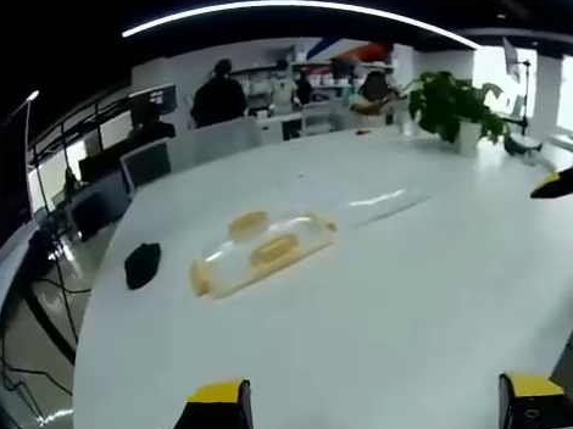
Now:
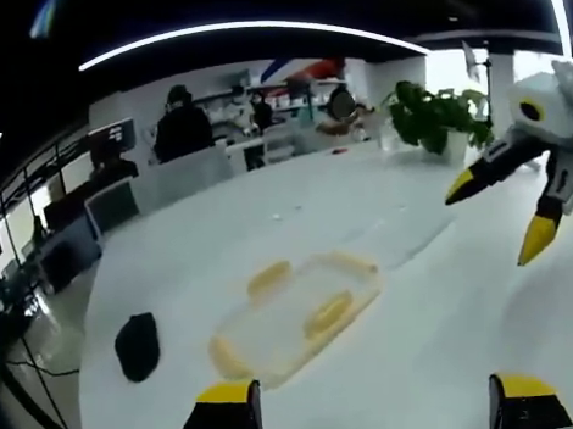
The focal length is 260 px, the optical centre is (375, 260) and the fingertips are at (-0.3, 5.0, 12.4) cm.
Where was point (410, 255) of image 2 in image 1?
[371, 219]
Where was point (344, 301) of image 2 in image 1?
[288, 242]
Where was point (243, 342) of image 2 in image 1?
[214, 266]
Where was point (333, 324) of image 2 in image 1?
[277, 259]
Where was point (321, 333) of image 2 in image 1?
[266, 264]
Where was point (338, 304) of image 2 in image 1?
[282, 242]
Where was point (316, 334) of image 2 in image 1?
[261, 264]
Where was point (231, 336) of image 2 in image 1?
[206, 261]
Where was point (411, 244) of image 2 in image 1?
[380, 211]
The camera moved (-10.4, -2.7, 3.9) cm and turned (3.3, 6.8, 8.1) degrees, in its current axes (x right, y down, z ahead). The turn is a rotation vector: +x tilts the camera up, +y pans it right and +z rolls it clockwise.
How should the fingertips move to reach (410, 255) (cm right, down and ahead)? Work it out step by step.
Match in image 1: (371, 219)
Lens distortion: small
With the camera's turn undone = (371, 219) rotated by (-3.3, -6.8, -8.1) degrees = (335, 237)
Disparity in x = 335 − 410 = -75 px
Pixels from centre = 335 − 375 = -40 px
Depth = (focal length × move right − pixels from centre × move ahead) / disparity = (260 × (-10.4) − (-40) × 3.9) / (-75) = (-2704 − (-156)) / (-75) = -2548 / (-75) = 34.0 cm
Right of the camera = (x − centre x) × depth / focal length = (410 − 375) × 34.0 / 260 = 4.6 cm
Down from the camera = (y − centre y) × depth / focal length = (255 − 260) × 34.0 / 260 = -0.7 cm
Offset = (right, down, depth) − fingertips = (4.6, -0.7, 34.0) − (-0.3, 5.0, 12.4) = (4.9, -5.7, 21.6) cm
Is that point where the fingertips would close? no
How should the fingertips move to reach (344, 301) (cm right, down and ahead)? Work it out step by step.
Match in image 1: (288, 242)
Lens distortion: small
With the camera's turn undone = (288, 242) rotated by (-3.3, -6.8, -8.1) degrees = (252, 272)
Disparity in x = 252 − 344 = -92 px
Pixels from centre = 252 − 375 = -123 px
Depth = (focal length × move right − pixels from centre × move ahead) / disparity = (260 × (-10.4) − (-123) × 3.9) / (-92) = (-2704 − (-479.7)) / (-92) = -2224.3 / (-92) = 24.2 cm
Right of the camera = (x − centre x) × depth / focal length = (344 − 375) × 24.2 / 260 = -2.9 cm
Down from the camera = (y − centre y) × depth / focal length = (301 − 260) × 24.2 / 260 = 3.8 cm
Offset = (right, down, depth) − fingertips = (-2.9, 3.8, 24.2) − (-0.3, 5.0, 12.4) = (-2.6, -1.2, 11.8) cm
Is that point where the fingertips would close? no
